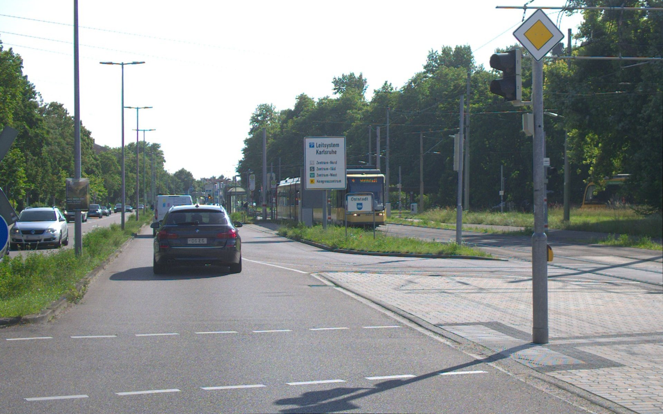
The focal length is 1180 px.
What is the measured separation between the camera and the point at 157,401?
880 centimetres

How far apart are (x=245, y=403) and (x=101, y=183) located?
71.8 feet

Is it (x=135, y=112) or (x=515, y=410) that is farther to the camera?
(x=135, y=112)

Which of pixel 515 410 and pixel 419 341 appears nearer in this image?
pixel 515 410

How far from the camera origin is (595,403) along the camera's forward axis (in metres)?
8.86

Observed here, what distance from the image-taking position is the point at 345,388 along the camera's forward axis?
9.45 metres

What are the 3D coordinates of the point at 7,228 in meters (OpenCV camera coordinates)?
(-3.92, 0.31, 14.41)

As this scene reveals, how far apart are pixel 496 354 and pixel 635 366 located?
1.47 m

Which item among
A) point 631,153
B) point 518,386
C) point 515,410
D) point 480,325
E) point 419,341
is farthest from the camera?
point 631,153

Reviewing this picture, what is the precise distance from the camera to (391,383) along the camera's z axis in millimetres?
9806

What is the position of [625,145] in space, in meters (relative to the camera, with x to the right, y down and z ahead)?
(15.32, -2.94, 61.20)

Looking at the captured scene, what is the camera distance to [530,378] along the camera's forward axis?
33.7 feet

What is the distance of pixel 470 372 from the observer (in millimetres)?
10482

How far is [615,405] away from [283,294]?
1099cm

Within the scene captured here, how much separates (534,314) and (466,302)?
1.95 meters

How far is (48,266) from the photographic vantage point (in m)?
18.2

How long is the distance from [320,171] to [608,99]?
16.6 meters

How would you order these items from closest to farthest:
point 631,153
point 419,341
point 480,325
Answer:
point 419,341 → point 480,325 → point 631,153

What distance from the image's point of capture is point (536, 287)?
2108 cm

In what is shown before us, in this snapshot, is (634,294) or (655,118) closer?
(634,294)

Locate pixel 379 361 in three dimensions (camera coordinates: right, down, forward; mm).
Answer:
(470, 1477, 11098)

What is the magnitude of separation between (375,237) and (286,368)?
32.6m

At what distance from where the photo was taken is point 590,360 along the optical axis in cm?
1123
